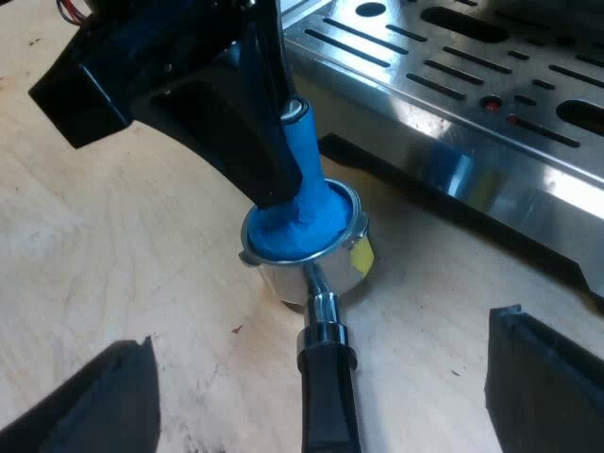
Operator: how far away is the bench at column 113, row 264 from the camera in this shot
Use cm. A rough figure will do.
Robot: 32 centimeters.
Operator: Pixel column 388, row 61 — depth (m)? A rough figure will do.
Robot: 0.32 meters.
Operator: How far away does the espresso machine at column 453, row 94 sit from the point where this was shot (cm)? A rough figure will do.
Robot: 30 centimeters.
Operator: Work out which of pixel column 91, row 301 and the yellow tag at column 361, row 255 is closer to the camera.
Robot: The yellow tag at column 361, row 255.
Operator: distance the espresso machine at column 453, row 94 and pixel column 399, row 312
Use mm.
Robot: 115 millimeters.
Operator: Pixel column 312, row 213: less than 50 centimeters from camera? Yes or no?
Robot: Yes.
